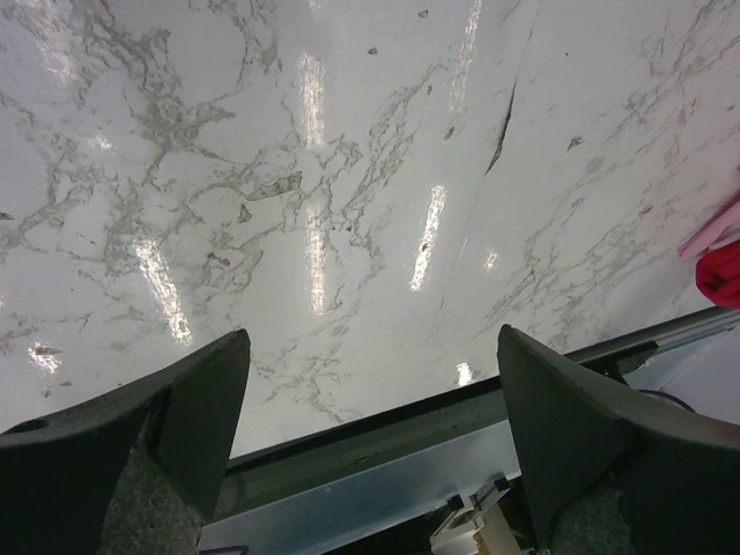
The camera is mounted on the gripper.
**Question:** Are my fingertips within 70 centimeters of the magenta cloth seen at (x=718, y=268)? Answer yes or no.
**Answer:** yes

